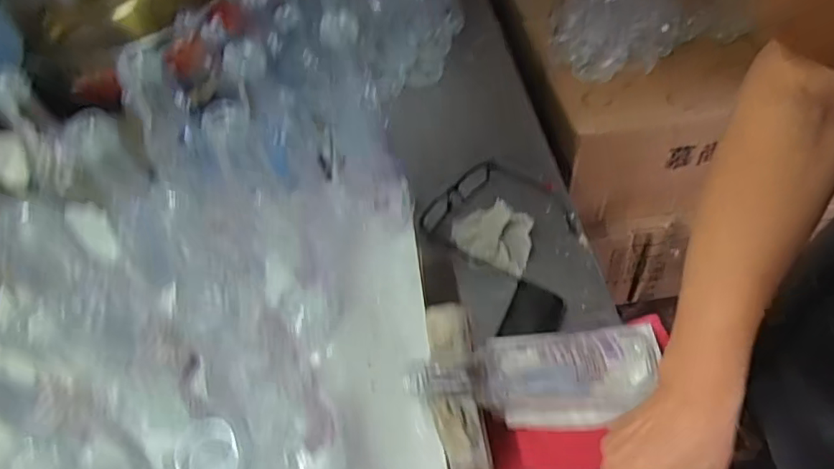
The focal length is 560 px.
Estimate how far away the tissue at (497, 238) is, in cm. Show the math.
Endpoints: (453, 220), (530, 254)
Real size ≈ 9.7 cm
Apparent size = √((530 - 453)² + (254 - 220)²) = 84 px
Distance = focal length × real size / apparent size = 560 × 9.7 / 84 = 64.7 cm
